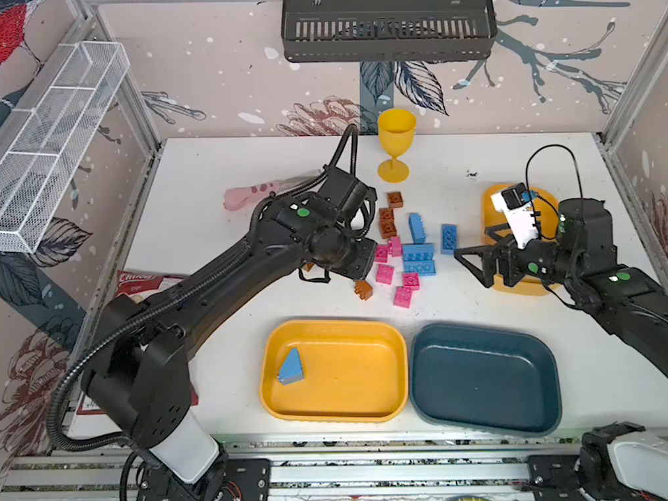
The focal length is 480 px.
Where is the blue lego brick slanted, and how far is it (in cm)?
(291, 371), 84.4 cm
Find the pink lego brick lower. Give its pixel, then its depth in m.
(384, 273), 0.976 m
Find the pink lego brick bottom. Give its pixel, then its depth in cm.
(402, 298), 94.3 cm
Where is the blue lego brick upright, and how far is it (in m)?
(417, 226), 1.056 m
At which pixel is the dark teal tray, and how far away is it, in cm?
(472, 379), 84.6 cm
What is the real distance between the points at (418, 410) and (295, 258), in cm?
37.2
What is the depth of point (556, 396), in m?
0.777
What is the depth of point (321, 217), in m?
0.607
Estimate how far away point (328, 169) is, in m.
0.680
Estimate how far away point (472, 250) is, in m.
0.743
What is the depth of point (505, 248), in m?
0.713
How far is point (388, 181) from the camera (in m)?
1.170
